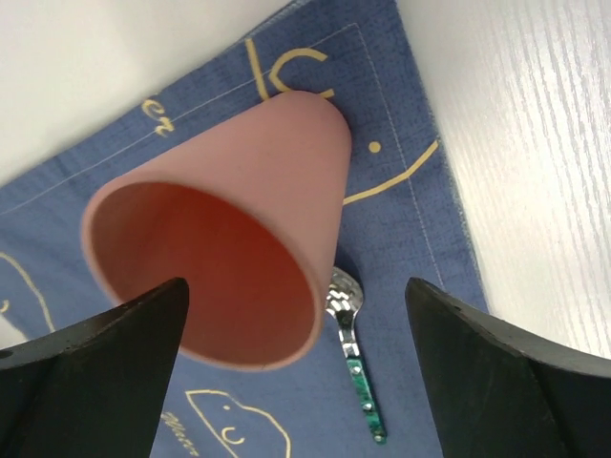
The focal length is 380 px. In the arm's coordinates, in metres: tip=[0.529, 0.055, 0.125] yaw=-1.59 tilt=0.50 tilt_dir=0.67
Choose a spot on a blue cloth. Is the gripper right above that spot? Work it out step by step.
Blue cloth: pixel (402, 224)
Spot straight below the gripper: (349, 195)
Gap right in the picture ≈ 0.034 m
Gap up in the picture ≈ -0.015 m
Picture right, in the arm's axes = (cos(yaw), sin(yaw)) = (cos(-1.59), sin(-1.59)) = (-0.019, -1.000)
Picture up, in the arm's axes = (-sin(yaw), cos(yaw)) = (1.000, -0.019)
Move = gap right * picture right + gap up * picture up = 0.034 * (-0.019, -1.000) + (-0.015) * (1.000, -0.019) = (-0.016, -0.034) m
New position = tip + move = (0.529, 0.055) + (-0.016, -0.034) = (0.513, 0.021) m
Distance to move = sqrt((-0.016)^2 + (-0.034)^2) = 0.038 m
Lined up (within 0.02 m)? 0.038 >= 0.02, so no
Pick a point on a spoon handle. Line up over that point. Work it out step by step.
Spoon handle: pixel (355, 362)
Spot straight below the gripper: (349, 195)
Gap right in the picture ≈ 0.014 m
Gap up in the picture ≈ -0.140 m
Picture right, in the arm's axes = (cos(yaw), sin(yaw)) = (cos(-1.59), sin(-1.59)) = (-0.019, -1.000)
Picture up, in the arm's axes = (-sin(yaw), cos(yaw)) = (1.000, -0.019)
Move = gap right * picture right + gap up * picture up = 0.014 * (-0.019, -1.000) + (-0.140) * (1.000, -0.019) = (-0.140, -0.011) m
New position = tip + move = (0.529, 0.055) + (-0.140, -0.011) = (0.389, 0.044) m
Distance to move = sqrt((-0.140)^2 + (-0.011)^2) = 0.140 m
Lined up before the move (within 0.02 m)? 0.140 >= 0.02, so no
